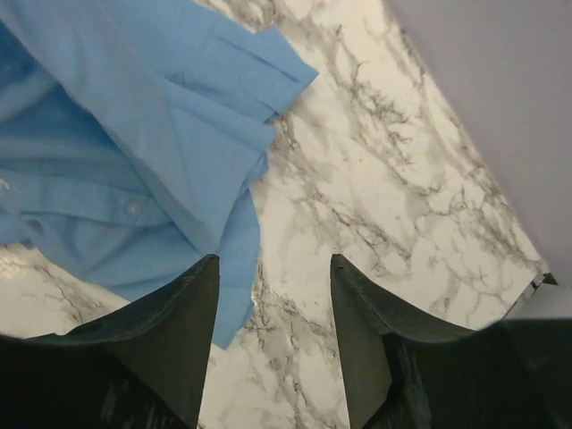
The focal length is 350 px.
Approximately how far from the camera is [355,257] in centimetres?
42.9

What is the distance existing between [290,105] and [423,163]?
0.648 ft

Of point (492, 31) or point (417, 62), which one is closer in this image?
point (492, 31)

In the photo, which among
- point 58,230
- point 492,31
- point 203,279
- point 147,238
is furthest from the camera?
point 492,31

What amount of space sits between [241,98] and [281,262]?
18.9cm

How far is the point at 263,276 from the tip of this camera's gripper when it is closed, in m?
0.247

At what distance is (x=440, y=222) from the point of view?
47.4cm

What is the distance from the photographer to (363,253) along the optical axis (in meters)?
0.433

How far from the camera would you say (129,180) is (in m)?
0.320

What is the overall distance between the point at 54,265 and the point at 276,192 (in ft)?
0.755

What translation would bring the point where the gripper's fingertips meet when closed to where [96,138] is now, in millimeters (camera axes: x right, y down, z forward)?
(-161, -88, 153)

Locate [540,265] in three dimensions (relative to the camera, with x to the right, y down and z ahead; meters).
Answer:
(0.391, 0.077, 0.538)

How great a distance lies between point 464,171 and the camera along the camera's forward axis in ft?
1.615

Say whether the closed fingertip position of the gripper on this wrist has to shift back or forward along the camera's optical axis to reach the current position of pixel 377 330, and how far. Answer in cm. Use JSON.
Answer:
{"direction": "back", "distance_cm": 7.6}

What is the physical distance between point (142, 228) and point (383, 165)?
295mm

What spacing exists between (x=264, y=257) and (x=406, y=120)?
262 millimetres

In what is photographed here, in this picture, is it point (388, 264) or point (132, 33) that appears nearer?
point (132, 33)

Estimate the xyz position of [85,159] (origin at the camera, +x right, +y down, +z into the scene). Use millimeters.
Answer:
(-175, -49, 299)

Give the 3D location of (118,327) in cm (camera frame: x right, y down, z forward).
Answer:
(-3.7, 2.4, 7.5)

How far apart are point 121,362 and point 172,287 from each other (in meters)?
0.044

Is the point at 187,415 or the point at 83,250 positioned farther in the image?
the point at 83,250

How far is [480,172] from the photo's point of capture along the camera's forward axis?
502 mm

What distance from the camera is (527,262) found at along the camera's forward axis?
526mm

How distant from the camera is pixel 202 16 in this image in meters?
0.381

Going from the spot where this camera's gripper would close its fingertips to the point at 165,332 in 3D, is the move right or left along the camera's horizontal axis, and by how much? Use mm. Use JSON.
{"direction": "left", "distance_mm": 24}

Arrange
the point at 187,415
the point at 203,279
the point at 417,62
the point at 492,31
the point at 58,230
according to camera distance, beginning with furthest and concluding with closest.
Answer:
the point at 417,62
the point at 492,31
the point at 58,230
the point at 203,279
the point at 187,415

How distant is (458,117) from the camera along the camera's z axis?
1.622ft
